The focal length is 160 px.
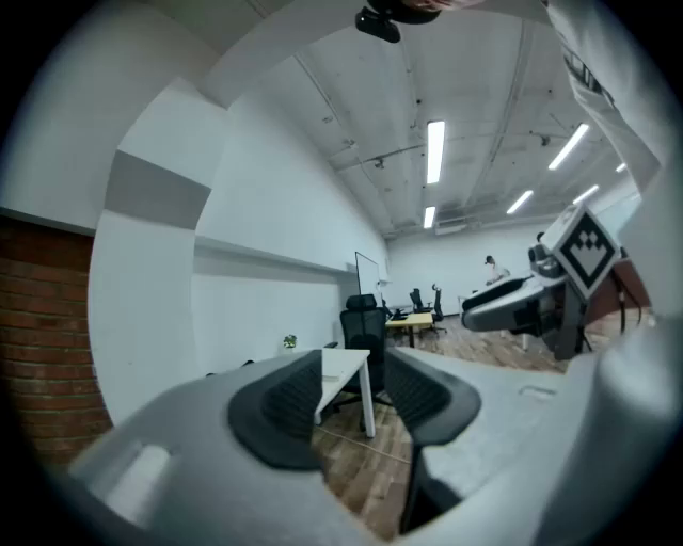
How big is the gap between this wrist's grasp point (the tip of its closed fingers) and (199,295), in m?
0.915

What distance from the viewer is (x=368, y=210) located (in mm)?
3352

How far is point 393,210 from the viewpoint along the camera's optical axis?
3600 millimetres

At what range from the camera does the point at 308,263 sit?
1357 mm

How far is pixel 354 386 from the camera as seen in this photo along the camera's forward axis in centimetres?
106.5

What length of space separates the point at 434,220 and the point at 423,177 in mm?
1761

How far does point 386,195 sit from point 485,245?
338.7 cm

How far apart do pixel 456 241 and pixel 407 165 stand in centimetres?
307.4

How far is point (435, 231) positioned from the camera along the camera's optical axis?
13.921 feet

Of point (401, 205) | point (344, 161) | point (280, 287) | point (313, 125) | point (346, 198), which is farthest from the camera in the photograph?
point (401, 205)

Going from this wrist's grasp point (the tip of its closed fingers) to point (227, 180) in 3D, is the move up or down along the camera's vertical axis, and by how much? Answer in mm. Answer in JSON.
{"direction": "up", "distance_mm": 551}

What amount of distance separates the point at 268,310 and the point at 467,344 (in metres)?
2.925

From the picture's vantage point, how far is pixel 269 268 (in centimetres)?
109.3

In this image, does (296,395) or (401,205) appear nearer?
(296,395)

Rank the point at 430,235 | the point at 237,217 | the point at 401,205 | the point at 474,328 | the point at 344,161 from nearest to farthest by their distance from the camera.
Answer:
the point at 474,328
the point at 237,217
the point at 344,161
the point at 401,205
the point at 430,235

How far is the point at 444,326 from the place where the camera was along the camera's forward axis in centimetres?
342.9

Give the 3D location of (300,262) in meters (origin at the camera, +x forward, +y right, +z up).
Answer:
(1.282, -0.369, 0.078)

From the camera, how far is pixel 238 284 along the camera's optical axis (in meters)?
0.858

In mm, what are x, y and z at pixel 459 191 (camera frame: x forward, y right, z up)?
(2952, 2548, 1825)

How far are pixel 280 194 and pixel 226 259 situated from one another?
0.603 m

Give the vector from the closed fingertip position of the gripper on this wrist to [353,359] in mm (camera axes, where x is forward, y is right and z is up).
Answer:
(796, 40, -479)

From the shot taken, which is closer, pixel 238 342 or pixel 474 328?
pixel 474 328

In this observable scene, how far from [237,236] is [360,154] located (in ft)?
6.223

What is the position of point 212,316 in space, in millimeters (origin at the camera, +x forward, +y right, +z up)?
(688, -695, -229)

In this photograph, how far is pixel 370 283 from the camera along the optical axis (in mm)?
2273

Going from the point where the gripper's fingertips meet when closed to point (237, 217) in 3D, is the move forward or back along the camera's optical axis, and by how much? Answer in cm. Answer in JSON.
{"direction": "forward", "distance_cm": 63.3}
